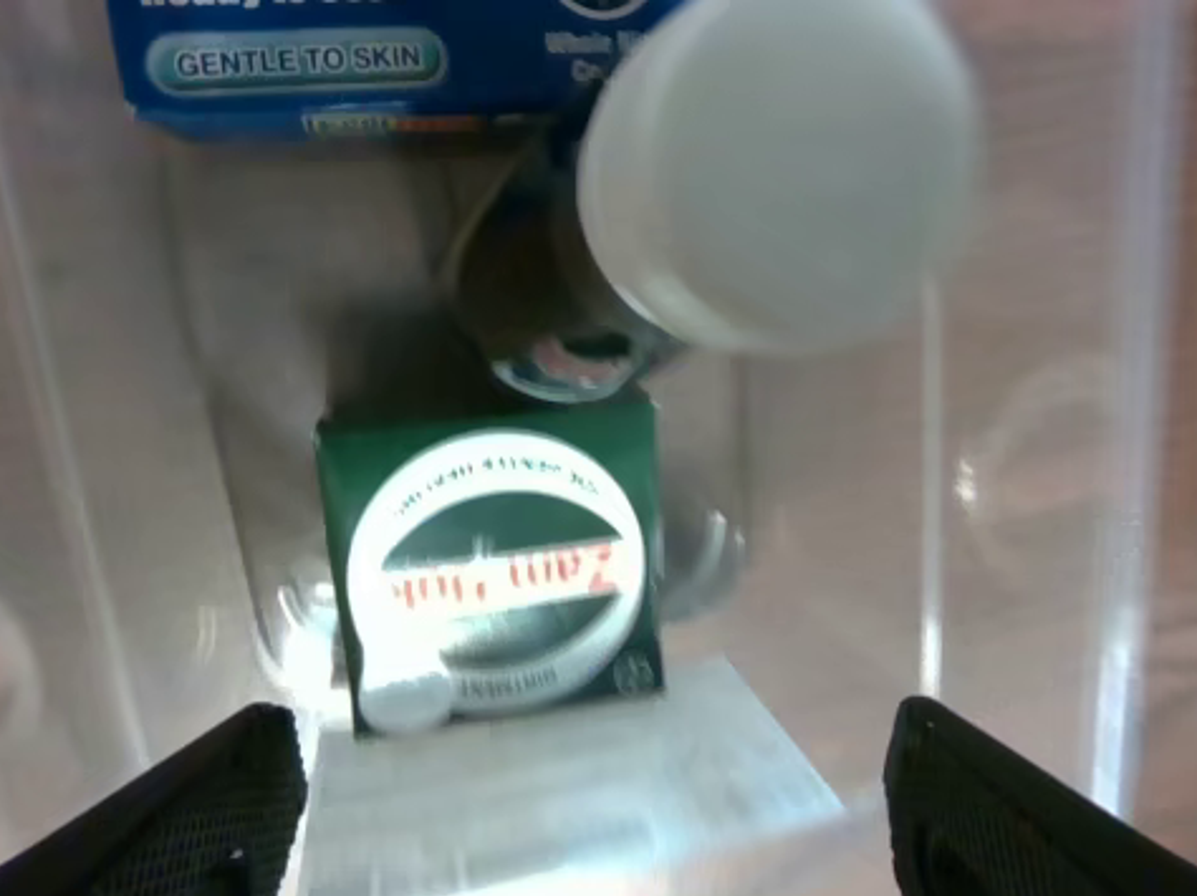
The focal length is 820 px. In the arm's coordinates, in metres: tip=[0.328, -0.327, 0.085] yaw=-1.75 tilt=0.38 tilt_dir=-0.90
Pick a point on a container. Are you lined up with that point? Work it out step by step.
Container: at (82, 299)
Spot straight below the gripper: (490, 587)
Offset right in the image ≈ -0.072 m
Offset up in the image ≈ 0.051 m
Image right, in the arm's axes = (cos(yaw), sin(yaw)) = (cos(-1.75), sin(-1.75)) = (-0.178, -0.984)
Image up, in the arm's axes = (-sin(yaw), cos(yaw)) = (0.984, -0.178)
Move = offset right × image right + offset up × image up = -0.072 × (-0.178, -0.984) + 0.051 × (0.984, -0.178) = (0.063, 0.062) m
New position = tip + move = (0.328, -0.327) + (0.063, 0.062) = (0.391, -0.265) m
Distance to move = √(0.063² + 0.062²) = 0.088 m
Lined up (within 0.02 m)? 0.088 ≥ 0.02, so no
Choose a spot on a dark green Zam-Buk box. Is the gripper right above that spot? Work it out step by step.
Dark green Zam-Buk box: at (493, 513)
Spot straight below the gripper: (490, 587)
Offset right in the image ≈ 0.000 m
Offset up in the image ≈ 0.014 m
Image right, in the arm's axes = (cos(yaw), sin(yaw)) = (cos(-1.75), sin(-1.75)) = (-0.178, -0.984)
Image up, in the arm's axes = (-sin(yaw), cos(yaw)) = (0.984, -0.178)
Move = offset right × image right + offset up × image up = 0.000 × (-0.178, -0.984) + 0.014 × (0.984, -0.178) = (0.014, -0.002) m
New position = tip + move = (0.328, -0.327) + (0.014, -0.002) = (0.342, -0.329) m
Distance to move = √(0.014² + (-0.002)²) = 0.014 m
Lined up (within 0.02 m)? 0.014 < 0.02, so yes
